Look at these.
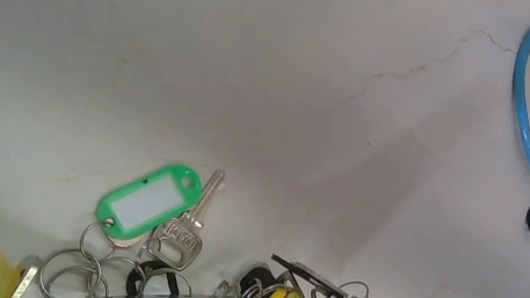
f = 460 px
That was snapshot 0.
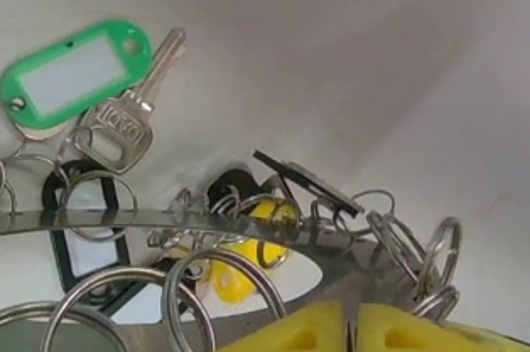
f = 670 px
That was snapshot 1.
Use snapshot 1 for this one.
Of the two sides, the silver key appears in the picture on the left.
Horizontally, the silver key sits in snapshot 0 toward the left.
